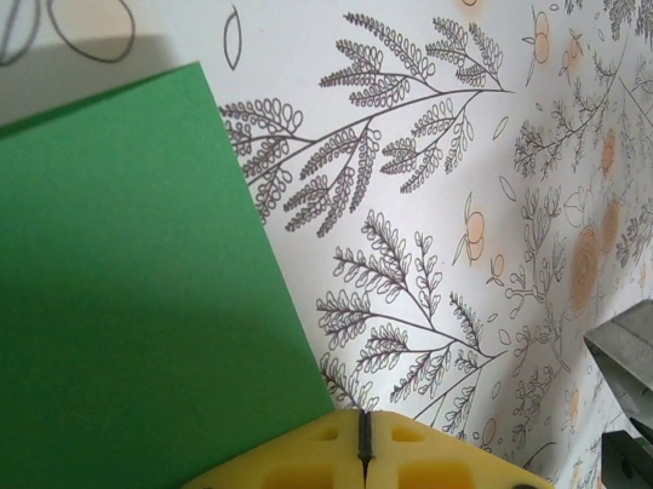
Q1. Estimate depth: the floral counter at 471,153. Use millimetres.
A1. 121

Q2. Ranking pixel 219,358 and pixel 418,154 by distance from the camera, which comes out farther?
A2. pixel 418,154

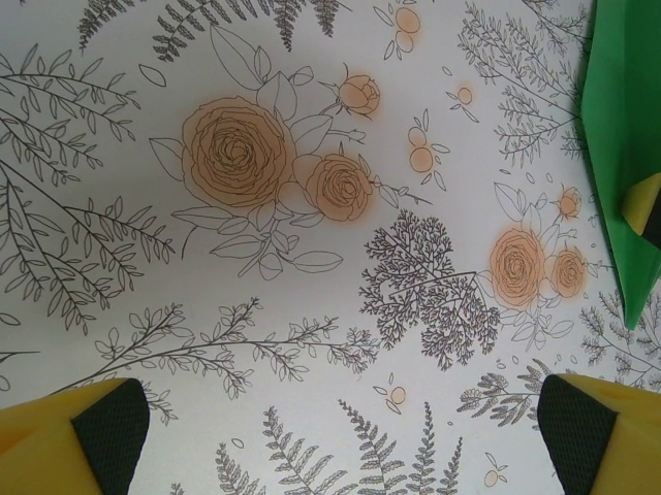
Q3. Estimate depth: pixel 450,439. Use millimetres.
A3. 182

Q4. Ranking pixel 249,449 and the plane at 620,135 by distance from the camera, which comes out farther?
A4. plane at 620,135

